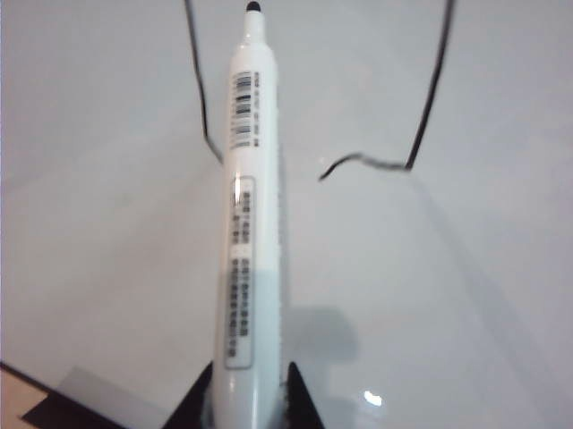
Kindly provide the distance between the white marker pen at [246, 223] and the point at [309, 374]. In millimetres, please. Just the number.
196

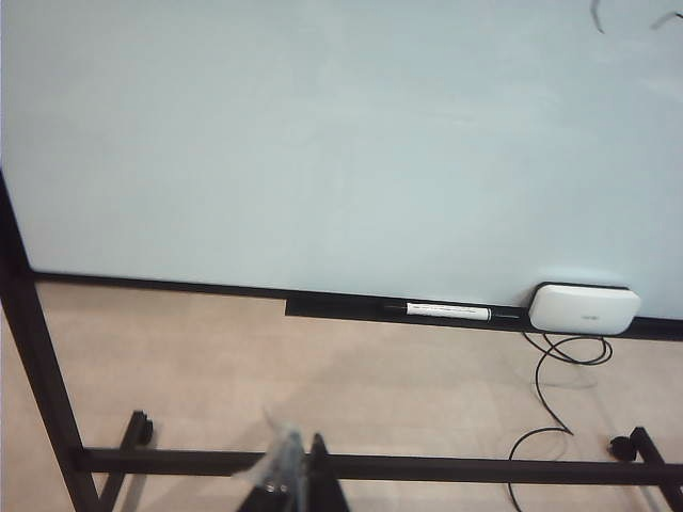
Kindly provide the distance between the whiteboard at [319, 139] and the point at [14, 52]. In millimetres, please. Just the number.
282

